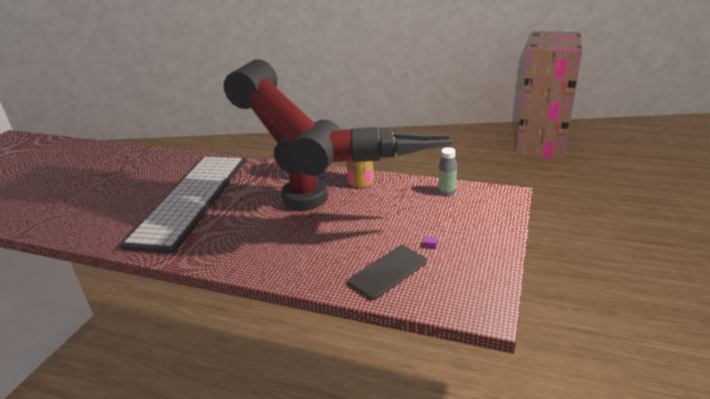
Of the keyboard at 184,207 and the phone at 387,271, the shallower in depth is the phone.
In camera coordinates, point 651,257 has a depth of 2.39 m.
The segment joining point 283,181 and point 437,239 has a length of 0.48 m.
